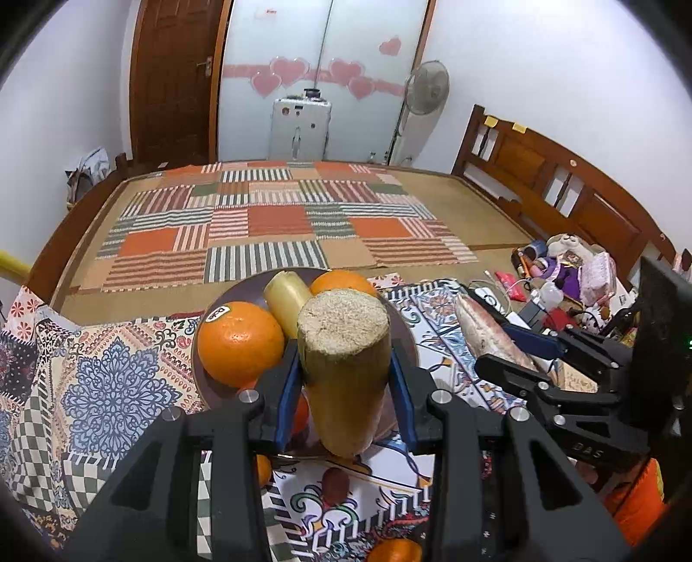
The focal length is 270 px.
**Order point (195,390) and point (148,315) by distance to the camera: which is closest?**
point (195,390)

**How far is point (370,189) from where the picture was taken in millimetres? Leave out the unit.**
1045

**Tell me the distance between the camera and point (398,245). Measure in millimetres. Leave out the unit.**
755

**For this image, determine the depth of point (199,88). Measure in millimetres. Leave out the unit.**
1624

**How far back from the lens is point (358,465) in millimetres? Leave out the unit.**
165

**At what distance from the camera does point (178,140) appear in millimetres? Leave out the unit.**
1865

